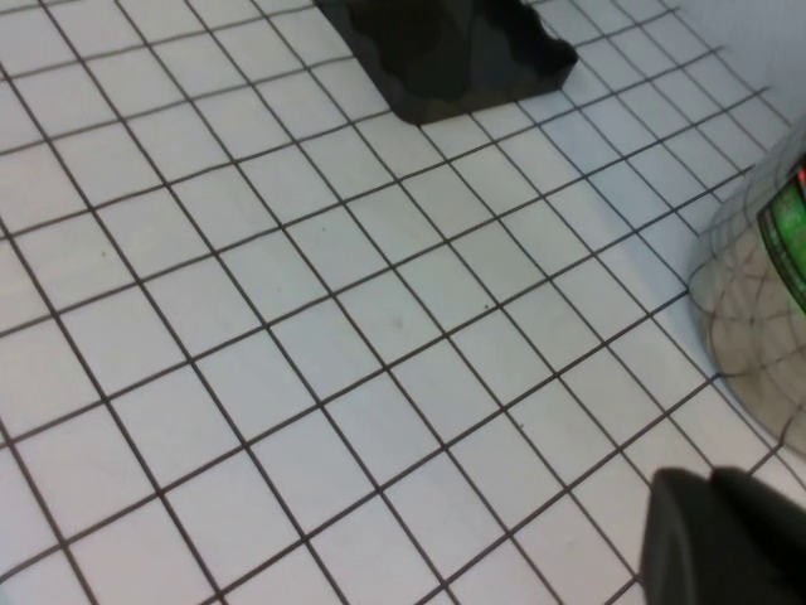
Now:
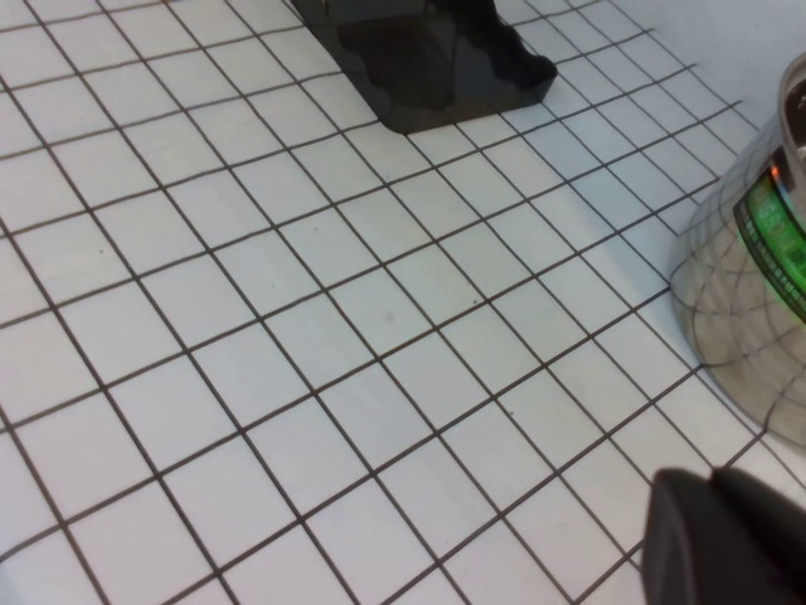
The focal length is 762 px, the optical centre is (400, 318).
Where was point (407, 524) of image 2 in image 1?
[413, 544]
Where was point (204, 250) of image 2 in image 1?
[209, 252]
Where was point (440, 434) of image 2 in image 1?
[448, 448]
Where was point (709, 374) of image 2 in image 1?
[726, 385]
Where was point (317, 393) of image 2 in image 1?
[324, 405]
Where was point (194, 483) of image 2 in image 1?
[197, 500]
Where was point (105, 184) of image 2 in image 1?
[108, 181]
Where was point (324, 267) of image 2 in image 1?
[332, 270]
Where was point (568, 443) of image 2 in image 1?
[579, 457]
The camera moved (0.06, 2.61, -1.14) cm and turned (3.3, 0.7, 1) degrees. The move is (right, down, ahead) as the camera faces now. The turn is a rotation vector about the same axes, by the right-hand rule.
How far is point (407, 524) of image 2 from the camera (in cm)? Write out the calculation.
Match in image 1: (413, 544)
Lens distortion: small
Without the rotation = (413, 544) rotated by (-3.3, -0.7, -1) degrees = (408, 592)
Disparity in y = 592 − 524 = 68 px
Pixels from centre = 592 − 318 = 274 px
Depth = (focal length × move down − pixels from centre × move ahead) / disparity = (762 × 2.61 − 274 × (-1.14)) / 68 = (1988.82 − (-312.36)) / 68 = 2301.18 / 68 = 33.8 cm
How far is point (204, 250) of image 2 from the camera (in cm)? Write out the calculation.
Match in image 1: (209, 252)
Lens distortion: small
Without the rotation = (209, 252) rotated by (-3.3, -0.7, -1) degrees = (199, 299)
Disparity in y = 299 − 250 = 49 px
Pixels from centre = 299 − 318 = -19 px
Depth = (focal length × move down − pixels from centre × move ahead) / disparity = (762 × 2.61 − (-19) × (-1.14)) / 49 = (1988.82 − 21.66) / 49 = 1967.16 / 49 = 40.1 cm
